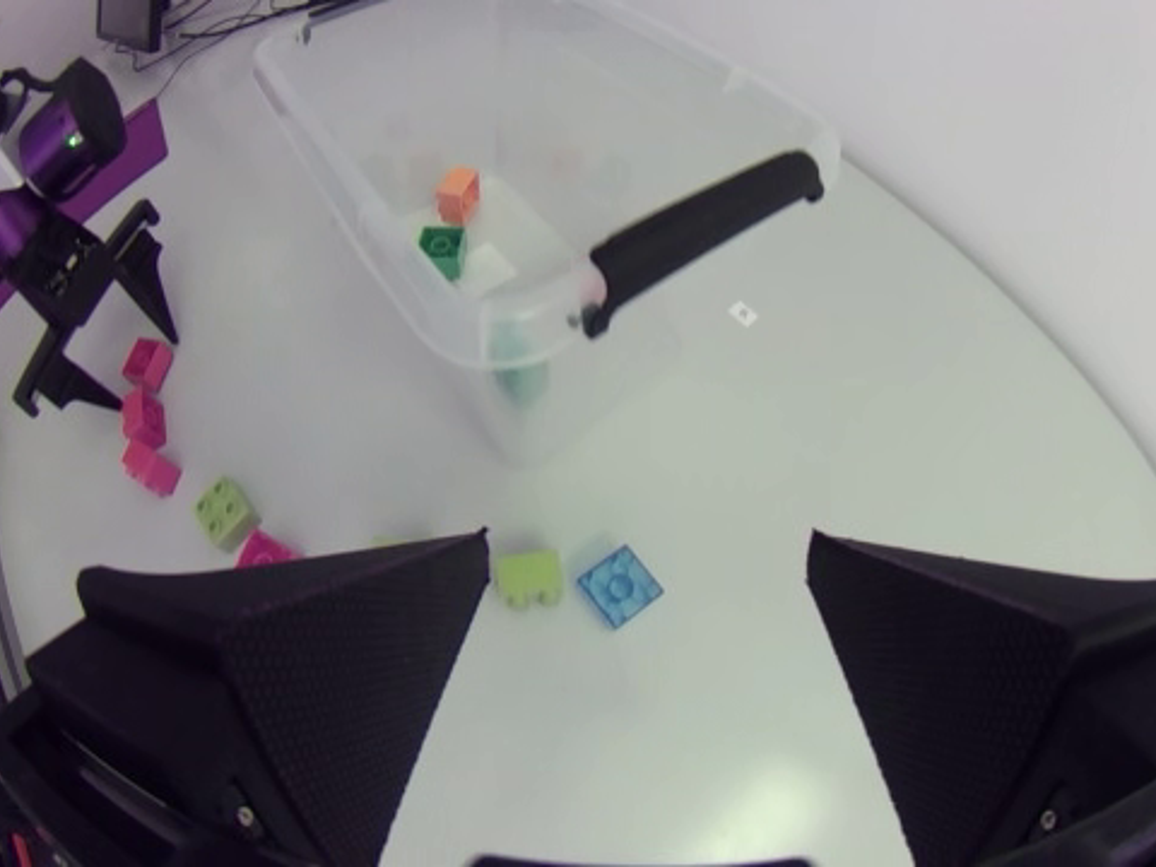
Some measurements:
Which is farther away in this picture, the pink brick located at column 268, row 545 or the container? The container.
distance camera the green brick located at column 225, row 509 23.5 centimetres.
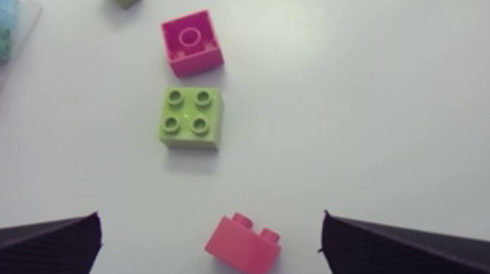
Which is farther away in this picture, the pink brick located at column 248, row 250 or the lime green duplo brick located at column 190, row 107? The lime green duplo brick.
